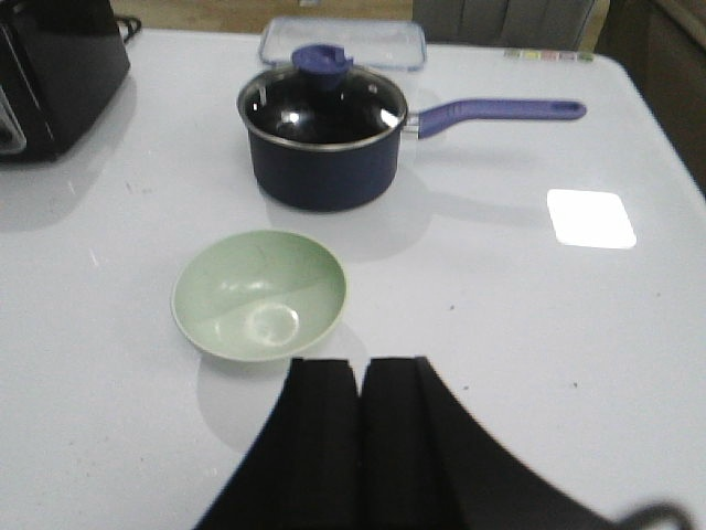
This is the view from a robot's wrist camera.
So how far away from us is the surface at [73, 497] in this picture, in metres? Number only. 0.367
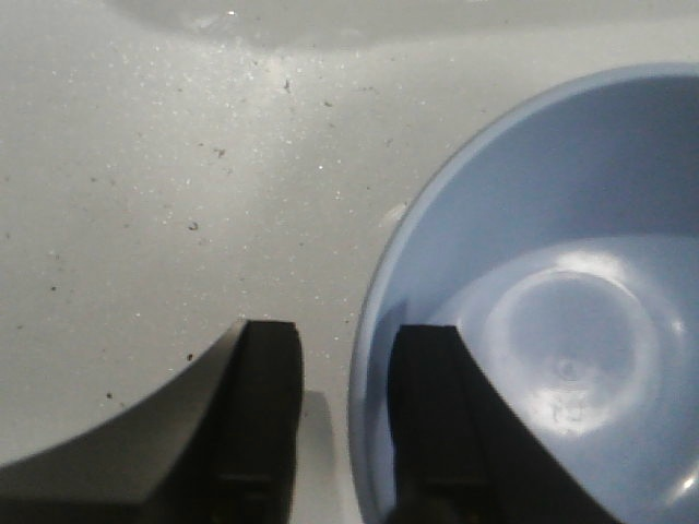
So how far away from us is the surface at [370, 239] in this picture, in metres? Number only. 0.164
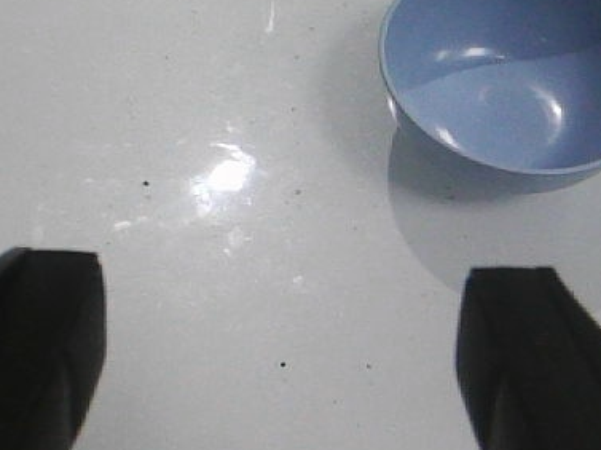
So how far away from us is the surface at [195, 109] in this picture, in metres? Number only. 0.422
